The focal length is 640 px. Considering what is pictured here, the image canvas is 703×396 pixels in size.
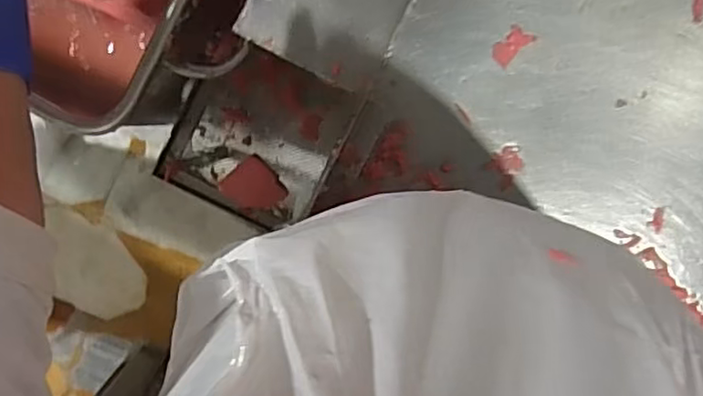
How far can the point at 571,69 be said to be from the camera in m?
0.65

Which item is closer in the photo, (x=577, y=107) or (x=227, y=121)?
(x=577, y=107)

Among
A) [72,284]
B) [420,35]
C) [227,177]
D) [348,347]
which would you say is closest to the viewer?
[348,347]

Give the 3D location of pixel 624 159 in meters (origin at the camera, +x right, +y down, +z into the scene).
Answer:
(0.284, -0.040, 0.662)

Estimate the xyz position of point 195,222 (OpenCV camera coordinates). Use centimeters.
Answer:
(-34.3, 5.3, 140.0)

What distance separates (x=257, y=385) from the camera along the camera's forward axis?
22.5 centimetres

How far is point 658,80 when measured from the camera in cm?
65.4

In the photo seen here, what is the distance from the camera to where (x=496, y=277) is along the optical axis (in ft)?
1.03

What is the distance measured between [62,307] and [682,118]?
122.5 centimetres

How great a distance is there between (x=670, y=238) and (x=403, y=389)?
544 mm

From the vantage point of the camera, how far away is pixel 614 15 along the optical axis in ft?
2.12

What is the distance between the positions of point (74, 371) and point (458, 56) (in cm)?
115.7

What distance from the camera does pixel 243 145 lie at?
0.92 metres

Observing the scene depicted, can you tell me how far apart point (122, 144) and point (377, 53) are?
2.850 ft

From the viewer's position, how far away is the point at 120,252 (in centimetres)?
139.4

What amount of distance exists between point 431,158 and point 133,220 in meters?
0.90

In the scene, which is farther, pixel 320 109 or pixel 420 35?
pixel 320 109

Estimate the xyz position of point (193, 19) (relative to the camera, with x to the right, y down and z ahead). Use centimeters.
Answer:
(-20.9, -23.5, 83.7)

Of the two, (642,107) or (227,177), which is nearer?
(642,107)

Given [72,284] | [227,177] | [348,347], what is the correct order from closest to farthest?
[348,347], [227,177], [72,284]

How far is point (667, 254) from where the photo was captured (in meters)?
0.67

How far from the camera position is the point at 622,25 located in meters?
0.65

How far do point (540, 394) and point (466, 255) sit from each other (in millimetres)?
96
